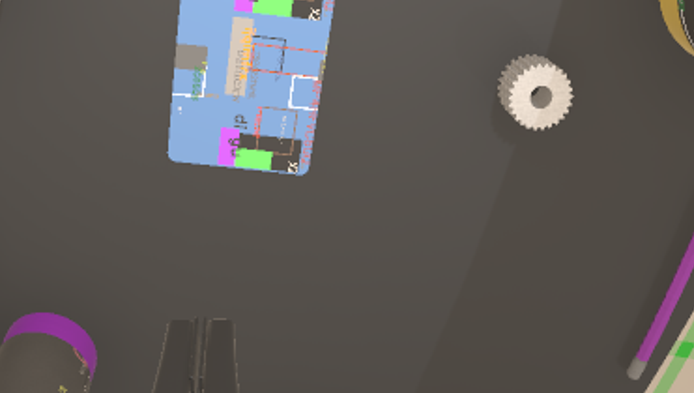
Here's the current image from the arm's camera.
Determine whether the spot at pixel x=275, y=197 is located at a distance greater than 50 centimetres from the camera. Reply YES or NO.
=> NO
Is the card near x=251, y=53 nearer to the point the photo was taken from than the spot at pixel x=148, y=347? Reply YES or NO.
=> YES
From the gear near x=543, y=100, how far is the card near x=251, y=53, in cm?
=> 11.0 centimetres
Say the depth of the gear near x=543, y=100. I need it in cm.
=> 27.6 centimetres
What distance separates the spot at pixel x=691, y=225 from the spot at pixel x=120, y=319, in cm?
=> 25.7 centimetres
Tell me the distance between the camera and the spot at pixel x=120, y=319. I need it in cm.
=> 30.7 centimetres
